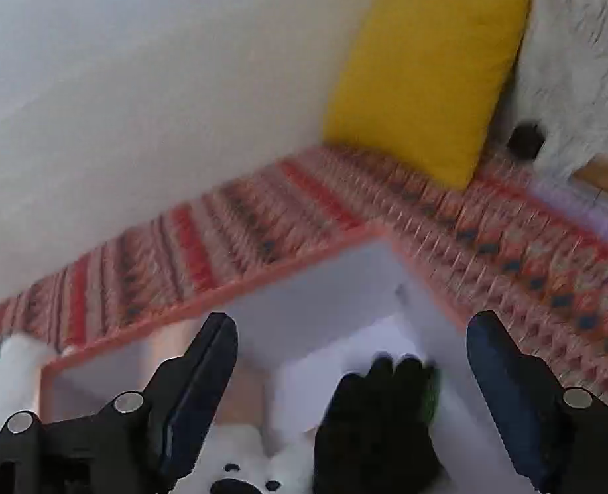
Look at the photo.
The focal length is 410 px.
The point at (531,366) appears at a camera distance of 3.1 in.
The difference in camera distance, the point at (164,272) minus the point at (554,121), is 4.8 in.
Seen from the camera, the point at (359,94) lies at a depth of 29.7 in.
